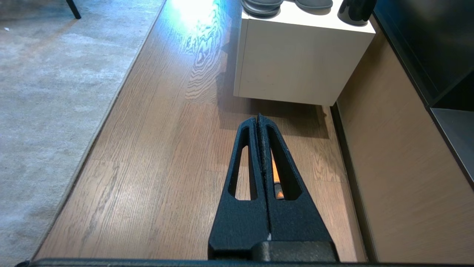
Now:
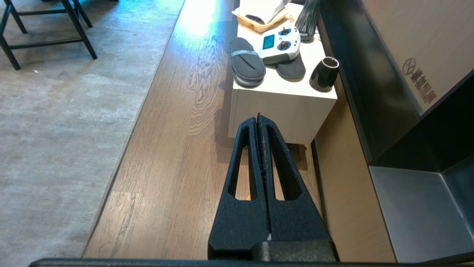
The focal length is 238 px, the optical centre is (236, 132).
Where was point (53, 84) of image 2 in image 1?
[27, 43]
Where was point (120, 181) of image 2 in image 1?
[100, 149]
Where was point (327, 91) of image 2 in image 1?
[361, 25]
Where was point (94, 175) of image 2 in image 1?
[69, 140]
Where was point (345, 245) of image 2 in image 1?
[389, 221]
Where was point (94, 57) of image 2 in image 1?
[78, 17]
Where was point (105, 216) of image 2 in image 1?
[79, 188]
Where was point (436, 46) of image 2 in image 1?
out of view
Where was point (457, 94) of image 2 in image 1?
out of view
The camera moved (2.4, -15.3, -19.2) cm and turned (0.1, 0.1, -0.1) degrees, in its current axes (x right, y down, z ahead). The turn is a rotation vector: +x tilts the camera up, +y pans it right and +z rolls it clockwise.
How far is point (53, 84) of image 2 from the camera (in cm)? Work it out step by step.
In image 1: (27, 43)
Lens distortion: small
Corrected for the turn = (27, 43) rotated by (-0.1, -0.1, 0.1) degrees = (27, 43)
Disparity in y = 43 − 84 = -41 px
Pixels from centre = 43 − 132 = -89 px
Depth = (focal length × move down − pixels from centre × move ahead) / disparity = (238 × (-15.3) − (-89) × (-19.2)) / (-41) = (-3641.4 − 1708.8) / (-41) = -5350.2 / (-41) = 130.5 cm
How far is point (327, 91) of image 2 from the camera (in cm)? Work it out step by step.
In image 1: (361, 25)
Lens distortion: small
Corrected for the turn = (361, 25) rotated by (-0.1, -0.1, 0.1) degrees = (361, 26)
Disparity in y = 26 − 91 = -65 px
Pixels from centre = 26 − 132 = -106 px
Depth = (focal length × move down − pixels from centre × move ahead) / disparity = (238 × (-15.3) − (-106) × (-19.2)) / (-65) = (-3641.4 − 2035.2) / (-65) = -5676.6 / (-65) = 87.3 cm
